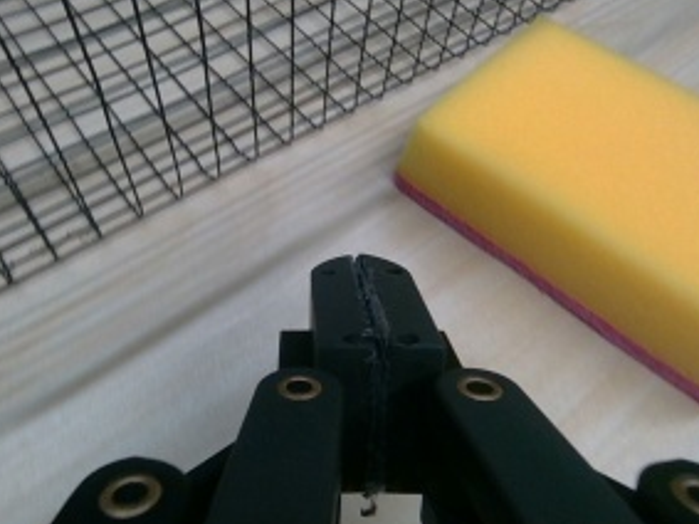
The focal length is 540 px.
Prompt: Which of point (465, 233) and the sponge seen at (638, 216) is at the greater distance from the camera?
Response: That's point (465, 233).

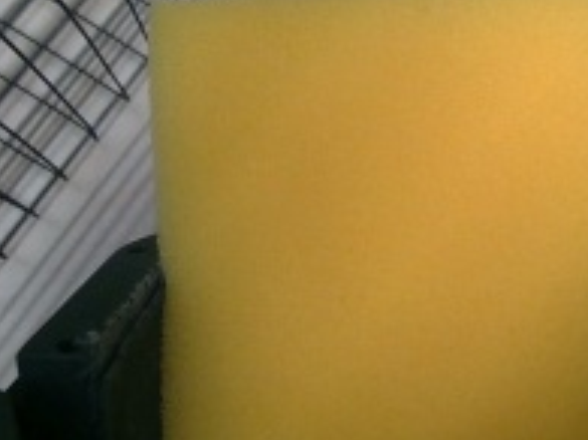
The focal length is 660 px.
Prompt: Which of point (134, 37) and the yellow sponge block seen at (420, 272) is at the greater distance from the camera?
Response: That's point (134, 37).

